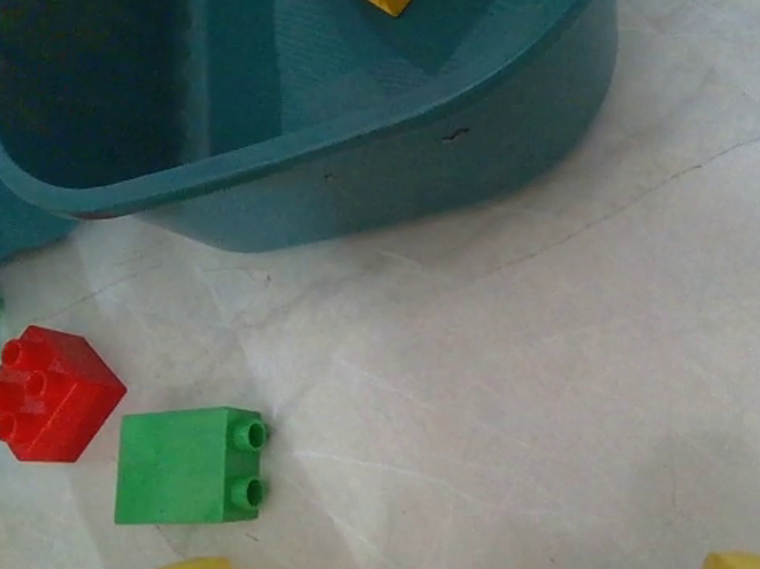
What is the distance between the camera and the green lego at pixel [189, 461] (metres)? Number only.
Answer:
0.175
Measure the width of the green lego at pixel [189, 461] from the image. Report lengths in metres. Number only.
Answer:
0.041
